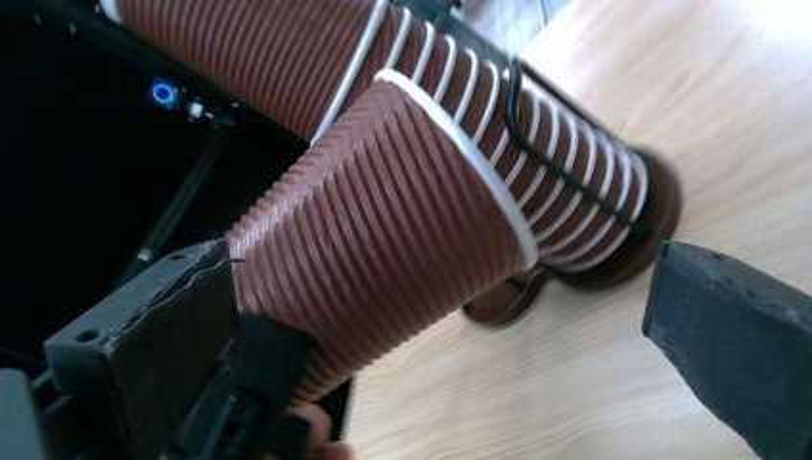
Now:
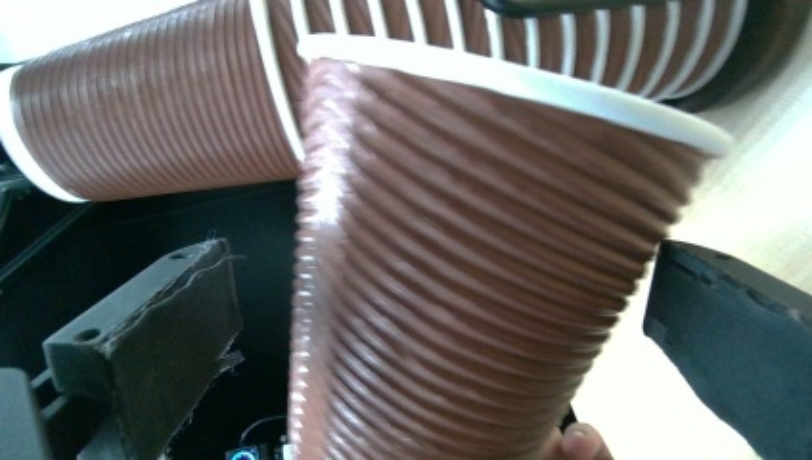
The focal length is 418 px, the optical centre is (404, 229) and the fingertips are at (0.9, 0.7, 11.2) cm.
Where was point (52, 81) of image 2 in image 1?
out of view
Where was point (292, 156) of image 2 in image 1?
[320, 118]
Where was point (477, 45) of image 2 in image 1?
[486, 146]
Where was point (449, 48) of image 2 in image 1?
[469, 137]
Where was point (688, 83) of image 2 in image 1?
[577, 261]
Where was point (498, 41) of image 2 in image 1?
[498, 153]
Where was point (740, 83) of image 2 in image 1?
[601, 281]
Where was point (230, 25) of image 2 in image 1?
[351, 8]
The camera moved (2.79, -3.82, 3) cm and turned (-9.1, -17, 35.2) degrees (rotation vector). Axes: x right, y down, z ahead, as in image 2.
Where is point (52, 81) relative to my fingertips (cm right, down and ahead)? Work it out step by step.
Match in image 1: out of view, so can't triangulate
Depth by eye ≈ 15.7 cm
Right of the camera ≈ -13.4 cm
Down from the camera ≈ -5.6 cm
From the fingertips = (right, down, depth) - fingertips = (-13.4, -5.6, 15.7) - (0.9, 0.7, 11.2) = (-14.3, -6.3, 4.5) cm
If I closed now, would that point be between the fingertips? no
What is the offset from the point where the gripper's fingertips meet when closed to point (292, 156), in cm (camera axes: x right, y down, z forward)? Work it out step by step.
Match in image 1: (320, 118)
Lens distortion: small
Without the rotation = (320, 118) rotated by (9.1, 17, -35.2) degrees = (368, 87)
Shift in x = 368 - 292 = 76 px
Pixels from centre = 368 - 404 = -36 px
Depth = (focal length × move right - pixels from centre × move ahead) / shift = (418 × 2.79 - (-36) × 3) / 76 = (1166.22 - (-108)) / 76 = 1274.22 / 76 = 16.8 cm
Right of the camera = (x - centre x) × depth / focal length = (292 - 404) × 16.8 / 418 = -4.5 cm
Down from the camera = (y - centre y) × depth / focal length = (156 - 229) × 16.8 / 418 = -2.9 cm
From the fingertips = (right, down, depth) - fingertips = (-4.5, -2.9, 16.8) - (0.9, 0.7, 11.2) = (-5.4, -3.6, 5.6) cm
If I closed now, would that point be between the fingertips? no
